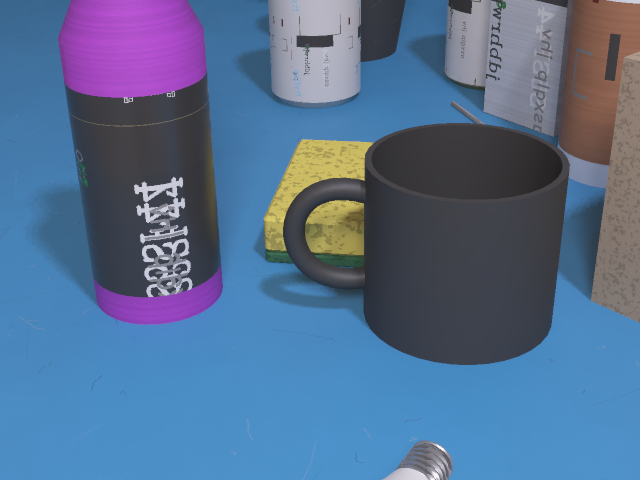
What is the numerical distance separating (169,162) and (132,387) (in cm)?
9.7

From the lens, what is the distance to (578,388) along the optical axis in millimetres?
394

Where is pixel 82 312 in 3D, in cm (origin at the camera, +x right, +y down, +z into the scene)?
(-11.4, 3.5, 45.3)

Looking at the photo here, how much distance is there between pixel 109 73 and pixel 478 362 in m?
0.197

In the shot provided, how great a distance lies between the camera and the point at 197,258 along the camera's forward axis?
17.25 inches

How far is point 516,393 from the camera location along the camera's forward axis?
1.286 ft

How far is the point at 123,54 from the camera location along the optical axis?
382 mm

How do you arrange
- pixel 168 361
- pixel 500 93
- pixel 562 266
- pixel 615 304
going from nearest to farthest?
pixel 168 361 → pixel 615 304 → pixel 562 266 → pixel 500 93

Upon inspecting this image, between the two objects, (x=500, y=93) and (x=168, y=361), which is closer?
(x=168, y=361)

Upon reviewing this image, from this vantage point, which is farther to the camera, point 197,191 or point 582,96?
point 582,96

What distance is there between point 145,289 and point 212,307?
3.7 centimetres

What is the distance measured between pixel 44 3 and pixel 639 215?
0.759 m

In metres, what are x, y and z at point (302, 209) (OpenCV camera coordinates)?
(-0.008, -0.013, 0.418)

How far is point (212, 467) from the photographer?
0.355m

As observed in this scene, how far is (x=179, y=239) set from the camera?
1.402 feet

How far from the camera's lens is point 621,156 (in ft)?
1.364

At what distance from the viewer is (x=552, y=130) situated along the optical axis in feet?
2.095

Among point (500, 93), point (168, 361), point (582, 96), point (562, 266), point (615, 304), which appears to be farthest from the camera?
point (500, 93)

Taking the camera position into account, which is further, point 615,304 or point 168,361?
point 615,304

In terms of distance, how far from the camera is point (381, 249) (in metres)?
0.408

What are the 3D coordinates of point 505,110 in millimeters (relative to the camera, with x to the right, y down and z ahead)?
(131, -91, 667)

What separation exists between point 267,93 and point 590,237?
12.12 inches

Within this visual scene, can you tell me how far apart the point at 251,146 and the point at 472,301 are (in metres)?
0.278
